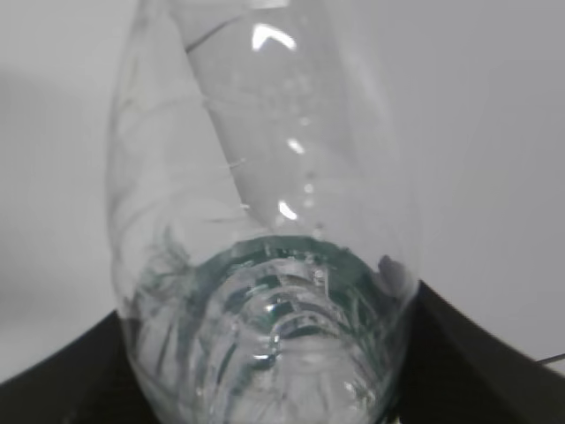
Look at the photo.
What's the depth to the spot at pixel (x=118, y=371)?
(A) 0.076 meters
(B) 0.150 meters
A

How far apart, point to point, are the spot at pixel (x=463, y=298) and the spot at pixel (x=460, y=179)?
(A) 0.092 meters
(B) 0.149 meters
A

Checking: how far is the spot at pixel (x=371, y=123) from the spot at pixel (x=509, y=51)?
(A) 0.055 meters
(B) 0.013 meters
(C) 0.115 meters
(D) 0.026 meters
C

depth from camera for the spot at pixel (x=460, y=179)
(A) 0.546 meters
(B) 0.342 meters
B

